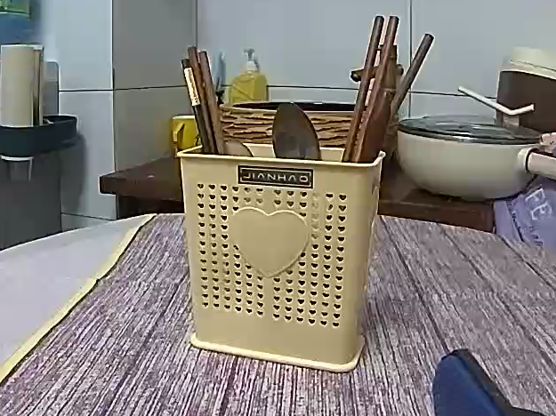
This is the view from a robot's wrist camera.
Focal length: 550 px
how wide the cream perforated utensil holder located at (278, 234) is?
5.3 inches
Tell me the distance from the camera to the spoon located at (293, 133).
16.4 inches
What's the length of the vector from the cream perforated utensil holder located at (278, 234) to the spoon located at (293, 133)?
3.4 inches
Which of the pot located at (461, 157) and the cream perforated utensil holder located at (278, 234) is at the front, depth-wise?
the cream perforated utensil holder
